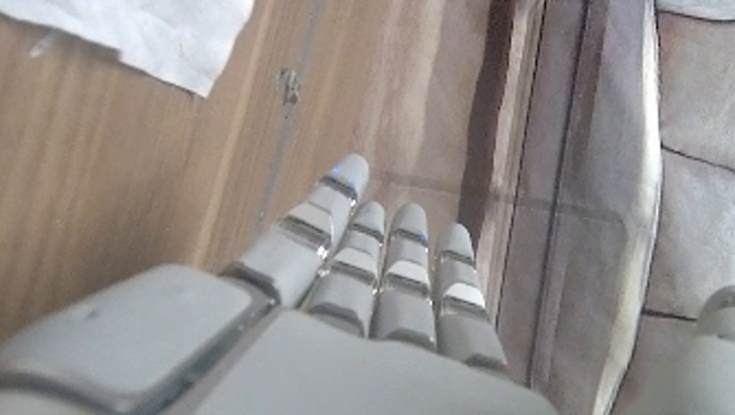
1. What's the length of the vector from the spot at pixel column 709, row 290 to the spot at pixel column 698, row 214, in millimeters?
88mm
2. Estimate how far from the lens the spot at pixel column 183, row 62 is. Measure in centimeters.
Roughly 20cm.
